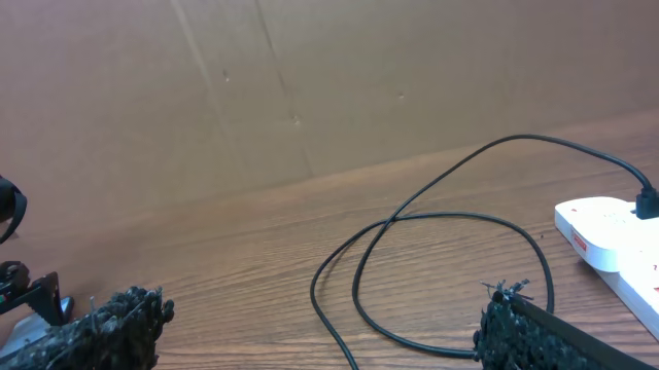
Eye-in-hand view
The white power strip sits 26.1 centimetres from the camera.
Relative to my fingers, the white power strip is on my right.
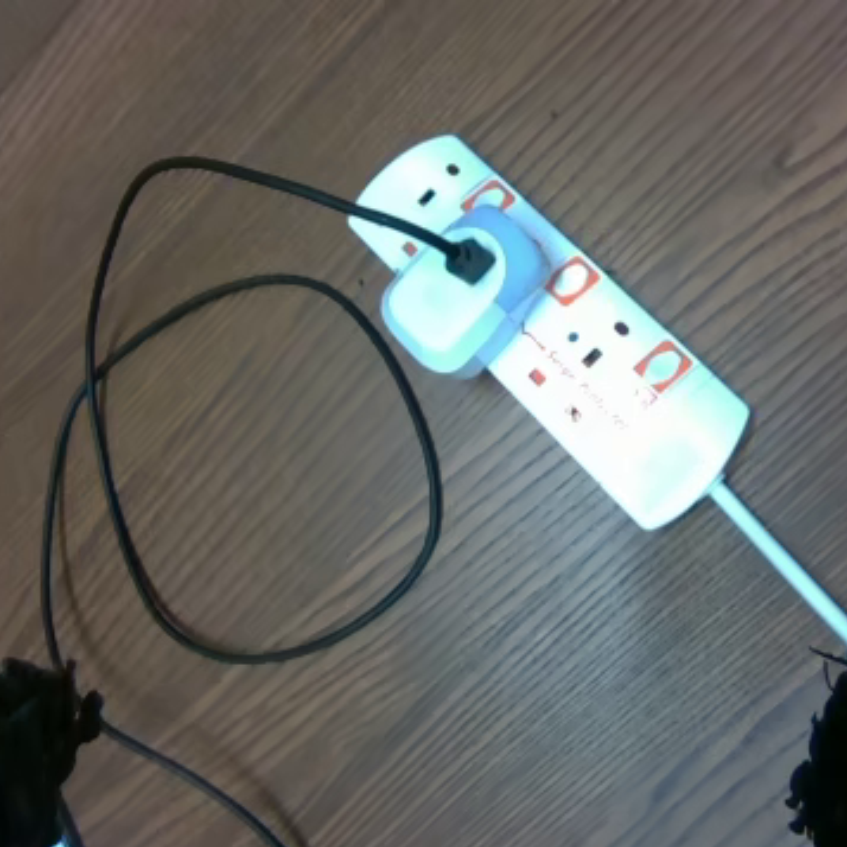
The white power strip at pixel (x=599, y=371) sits 32.1 centimetres from the camera.
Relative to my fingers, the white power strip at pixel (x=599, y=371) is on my right.
